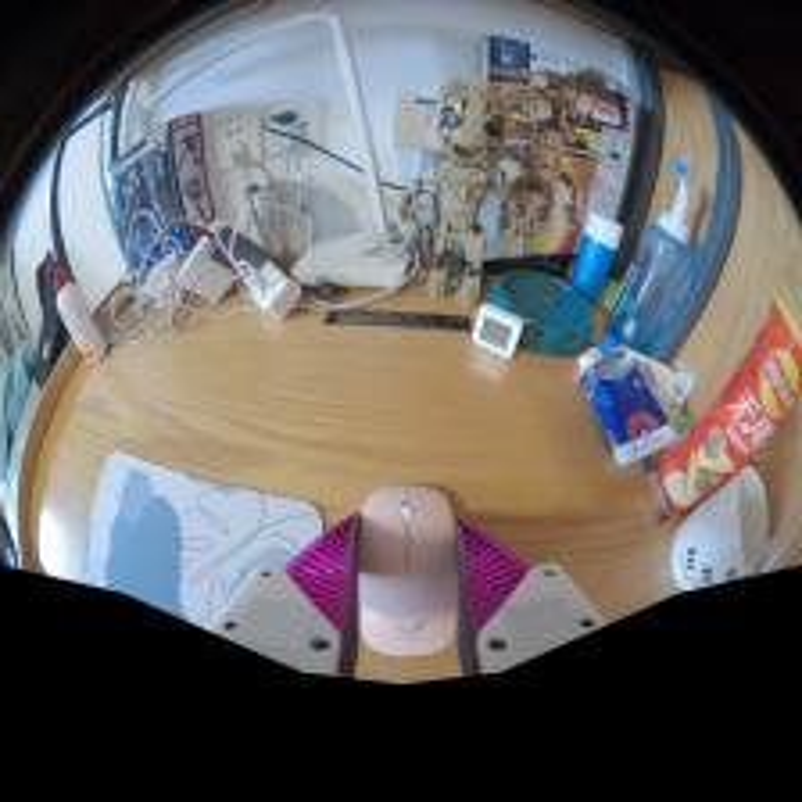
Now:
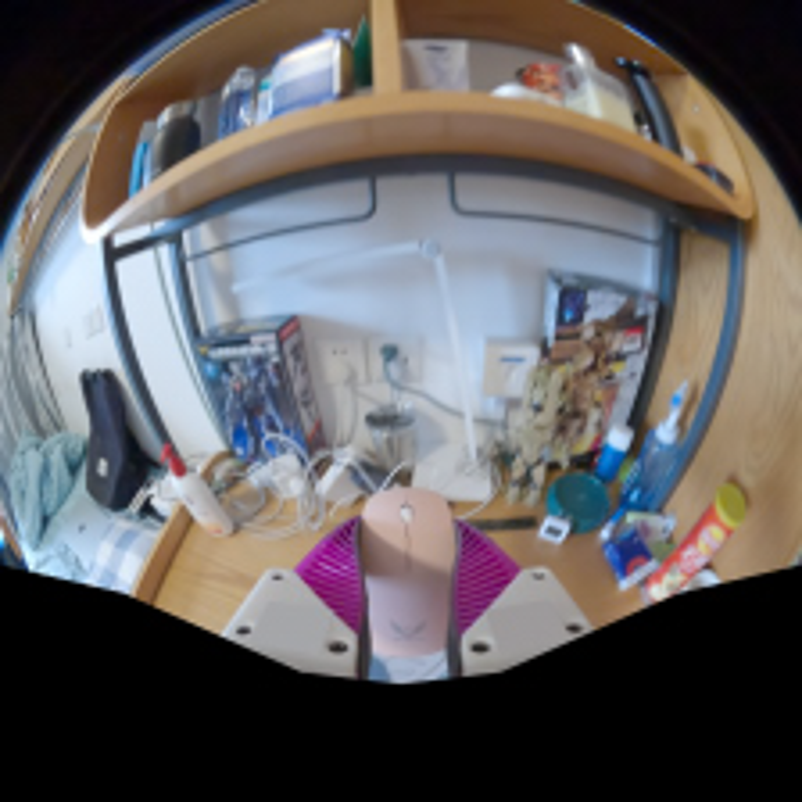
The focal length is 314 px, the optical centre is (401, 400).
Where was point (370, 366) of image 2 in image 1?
[265, 142]
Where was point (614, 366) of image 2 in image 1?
[584, 133]
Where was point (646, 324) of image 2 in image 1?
[624, 103]
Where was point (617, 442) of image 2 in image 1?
[601, 232]
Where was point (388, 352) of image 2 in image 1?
[283, 118]
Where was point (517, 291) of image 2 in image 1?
[445, 53]
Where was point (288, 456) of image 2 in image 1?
[169, 258]
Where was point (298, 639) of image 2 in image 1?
on the gripper
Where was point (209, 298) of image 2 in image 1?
[131, 132]
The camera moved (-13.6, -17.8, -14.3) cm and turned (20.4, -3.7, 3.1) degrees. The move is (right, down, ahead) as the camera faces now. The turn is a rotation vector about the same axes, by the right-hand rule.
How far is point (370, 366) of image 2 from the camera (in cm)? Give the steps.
Same point in image 1: (265, 142)
Lens distortion: too large to triangulate
Depth by eye ≈ 56.2 cm
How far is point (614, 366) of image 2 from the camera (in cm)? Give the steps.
Same point in image 1: (584, 133)
Lens distortion: too large to triangulate
Depth by eye ≈ 42.8 cm
